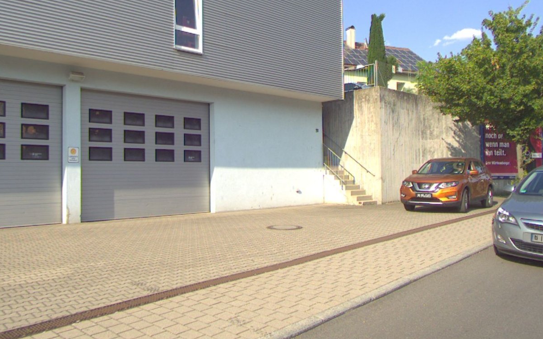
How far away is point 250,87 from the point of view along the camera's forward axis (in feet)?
49.6

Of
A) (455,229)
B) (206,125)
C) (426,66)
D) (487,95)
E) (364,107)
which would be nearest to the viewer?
(455,229)

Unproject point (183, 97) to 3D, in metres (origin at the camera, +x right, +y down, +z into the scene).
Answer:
(-2.74, -2.15, 13.65)

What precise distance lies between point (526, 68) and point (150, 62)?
45.6ft

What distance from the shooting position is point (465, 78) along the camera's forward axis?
58.4ft

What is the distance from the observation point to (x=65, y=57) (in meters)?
10.5

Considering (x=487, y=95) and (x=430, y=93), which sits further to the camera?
(x=430, y=93)

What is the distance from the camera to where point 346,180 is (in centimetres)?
1816

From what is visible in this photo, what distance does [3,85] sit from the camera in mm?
10148

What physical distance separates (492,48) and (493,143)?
6.74m

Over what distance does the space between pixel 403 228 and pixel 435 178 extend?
13.6ft

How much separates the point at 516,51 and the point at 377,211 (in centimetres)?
704

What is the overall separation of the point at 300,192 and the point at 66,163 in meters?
9.03

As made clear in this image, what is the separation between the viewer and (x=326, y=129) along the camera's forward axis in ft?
64.4

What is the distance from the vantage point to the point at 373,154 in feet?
59.2

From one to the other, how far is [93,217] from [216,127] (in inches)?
191

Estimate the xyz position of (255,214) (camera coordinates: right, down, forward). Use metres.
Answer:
(-0.48, 1.28, 13.19)

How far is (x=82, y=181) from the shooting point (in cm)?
1155

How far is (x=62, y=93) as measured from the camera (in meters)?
11.1

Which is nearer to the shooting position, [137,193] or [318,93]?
[137,193]

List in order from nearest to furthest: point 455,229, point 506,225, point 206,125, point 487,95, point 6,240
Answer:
point 506,225 < point 6,240 < point 455,229 < point 206,125 < point 487,95

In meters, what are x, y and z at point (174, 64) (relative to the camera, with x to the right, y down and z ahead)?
(-2.71, -2.80, 12.13)

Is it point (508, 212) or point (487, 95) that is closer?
point (508, 212)
